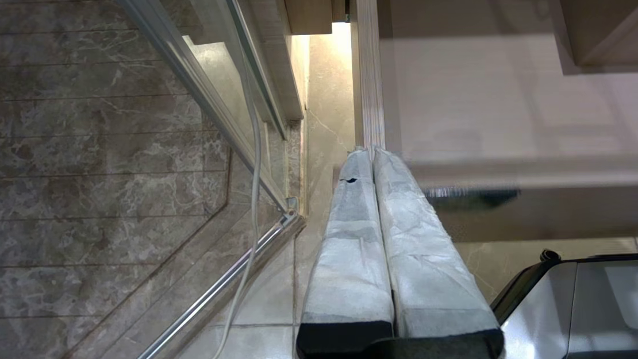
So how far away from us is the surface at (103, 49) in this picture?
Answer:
The camera is 756 mm from the surface at (103, 49).
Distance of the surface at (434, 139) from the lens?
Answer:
It's roughly 412 mm from the lens.
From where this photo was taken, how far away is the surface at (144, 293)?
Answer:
It's roughly 594 mm from the lens.
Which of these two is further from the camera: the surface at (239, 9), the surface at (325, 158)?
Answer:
The surface at (325, 158), by depth.
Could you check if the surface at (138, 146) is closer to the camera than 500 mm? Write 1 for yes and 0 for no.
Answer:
0
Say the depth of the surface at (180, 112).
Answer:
704 mm from the camera.
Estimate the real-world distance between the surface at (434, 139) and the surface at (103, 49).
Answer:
That's roughly 690 mm.
